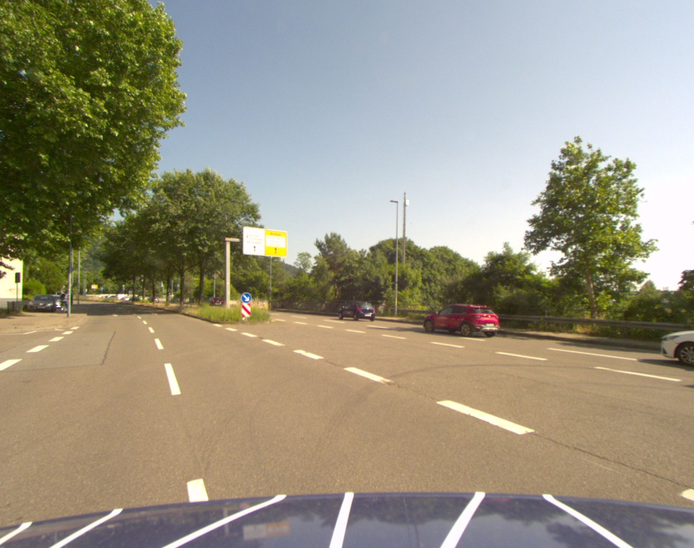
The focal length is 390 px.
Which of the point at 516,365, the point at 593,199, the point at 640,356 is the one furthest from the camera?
the point at 593,199

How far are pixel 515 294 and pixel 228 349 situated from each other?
60.1ft

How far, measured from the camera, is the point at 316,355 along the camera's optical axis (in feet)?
35.4

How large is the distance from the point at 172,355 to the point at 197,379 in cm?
360

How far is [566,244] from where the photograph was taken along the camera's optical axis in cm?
2279

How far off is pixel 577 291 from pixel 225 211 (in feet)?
86.7

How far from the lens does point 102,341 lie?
13885 millimetres

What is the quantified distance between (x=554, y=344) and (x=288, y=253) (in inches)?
1016

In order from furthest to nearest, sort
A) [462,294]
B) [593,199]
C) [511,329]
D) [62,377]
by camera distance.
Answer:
[462,294] → [593,199] → [511,329] → [62,377]

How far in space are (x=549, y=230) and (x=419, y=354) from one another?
13.2 meters

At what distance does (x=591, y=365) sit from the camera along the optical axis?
1037 cm

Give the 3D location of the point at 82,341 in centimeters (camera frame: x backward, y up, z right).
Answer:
(-1392, -244, -959)

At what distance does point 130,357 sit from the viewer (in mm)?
10369

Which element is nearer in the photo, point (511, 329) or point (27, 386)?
point (27, 386)

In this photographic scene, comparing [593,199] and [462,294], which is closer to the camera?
[593,199]

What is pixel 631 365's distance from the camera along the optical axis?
10.6 meters

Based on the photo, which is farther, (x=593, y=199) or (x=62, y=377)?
(x=593, y=199)

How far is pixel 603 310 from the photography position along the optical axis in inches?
876

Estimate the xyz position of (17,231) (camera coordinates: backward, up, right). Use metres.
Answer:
(-17.94, 1.88, -15.05)

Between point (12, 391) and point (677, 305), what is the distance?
22572 mm

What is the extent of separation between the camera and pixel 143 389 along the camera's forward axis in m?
6.80

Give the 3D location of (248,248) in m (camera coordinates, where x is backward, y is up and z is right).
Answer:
(-32.56, 2.05, -8.24)

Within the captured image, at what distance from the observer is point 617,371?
9.50 metres
